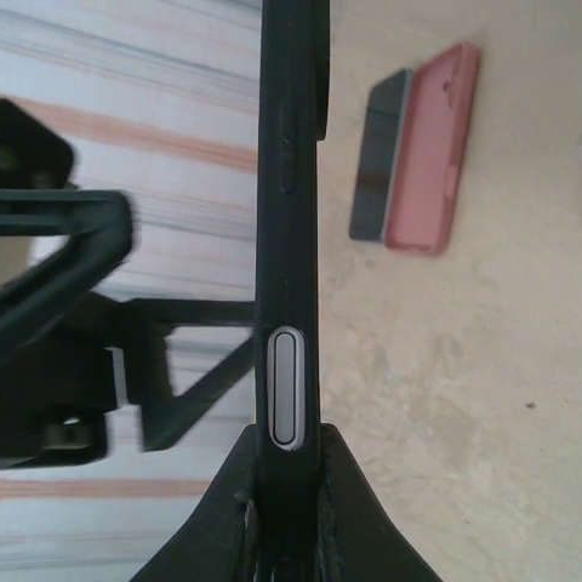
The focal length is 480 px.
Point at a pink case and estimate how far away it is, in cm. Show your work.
Pixel: (439, 97)
Edges: (413, 252), (446, 51)
Span in the image = sqrt((446 - 413)**2 + (252 - 51)**2) = 204 px
Actual span ~ 15.2 cm
Distance = focal length * actual span / span in the image = 480 * 15.2 / 204 = 35.8 cm
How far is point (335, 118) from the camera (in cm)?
55.1
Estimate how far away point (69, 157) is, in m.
0.195
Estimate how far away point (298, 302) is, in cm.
7.8
